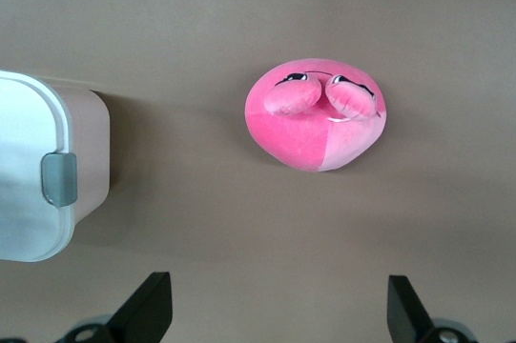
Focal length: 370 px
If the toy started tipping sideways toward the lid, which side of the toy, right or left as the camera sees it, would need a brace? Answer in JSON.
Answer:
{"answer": "left"}
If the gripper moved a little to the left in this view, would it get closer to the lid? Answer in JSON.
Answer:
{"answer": "yes"}
